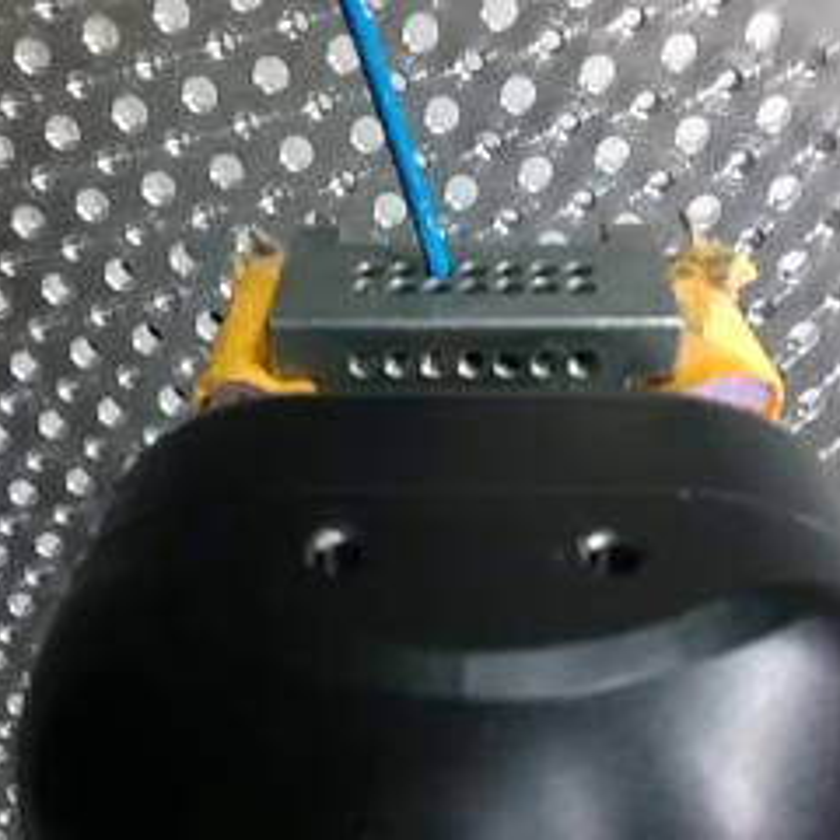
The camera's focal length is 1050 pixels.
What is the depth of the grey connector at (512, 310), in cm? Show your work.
Actual size ~ 4.6 cm
Edges: (270, 315), (676, 308)
Size in the image = sqrt((676 - 270)**2 + (315 - 308)**2) = 406 px
Distance from the camera = focal length * actual size / size in the image = 1050 * 4.6 / 406 = 11.9 cm
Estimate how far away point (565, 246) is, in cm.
13.1
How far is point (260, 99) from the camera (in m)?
0.28
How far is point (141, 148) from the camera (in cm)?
28.5
